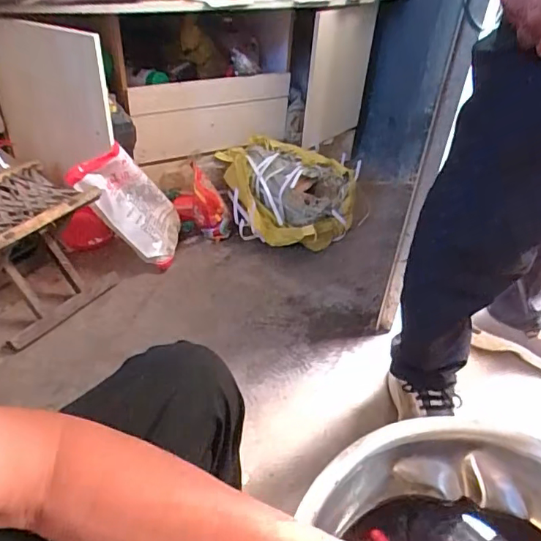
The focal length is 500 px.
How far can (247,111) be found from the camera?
139.2 centimetres

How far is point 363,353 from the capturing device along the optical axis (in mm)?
1069

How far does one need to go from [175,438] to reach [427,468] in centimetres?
30.6

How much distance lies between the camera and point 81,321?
3.614 ft

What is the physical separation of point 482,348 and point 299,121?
79.3cm

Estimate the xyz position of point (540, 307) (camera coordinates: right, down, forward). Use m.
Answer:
(0.539, 0.074, 0.987)

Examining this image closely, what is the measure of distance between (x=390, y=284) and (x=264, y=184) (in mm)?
457

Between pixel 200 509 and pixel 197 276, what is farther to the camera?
pixel 197 276

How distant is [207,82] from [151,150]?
0.246 m

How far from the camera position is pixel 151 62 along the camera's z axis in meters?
1.409

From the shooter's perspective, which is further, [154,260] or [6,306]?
[154,260]

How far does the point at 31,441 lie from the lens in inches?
12.47

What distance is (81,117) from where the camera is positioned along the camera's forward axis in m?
1.104

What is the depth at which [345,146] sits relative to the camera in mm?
1662

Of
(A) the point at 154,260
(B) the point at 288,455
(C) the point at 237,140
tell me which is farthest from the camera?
(C) the point at 237,140

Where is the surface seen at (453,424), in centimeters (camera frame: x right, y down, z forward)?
(19.8, 16.7, 54.2)

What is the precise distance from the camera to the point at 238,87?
1.325m

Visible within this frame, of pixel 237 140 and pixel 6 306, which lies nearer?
pixel 6 306

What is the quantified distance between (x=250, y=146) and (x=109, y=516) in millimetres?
1176

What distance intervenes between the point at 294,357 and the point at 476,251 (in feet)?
1.520

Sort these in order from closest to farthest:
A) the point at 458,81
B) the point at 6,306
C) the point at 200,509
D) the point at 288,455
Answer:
1. the point at 200,509
2. the point at 458,81
3. the point at 288,455
4. the point at 6,306

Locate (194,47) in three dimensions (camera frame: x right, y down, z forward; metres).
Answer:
(-0.201, -0.590, 1.315)

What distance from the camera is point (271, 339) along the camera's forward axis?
1.114m
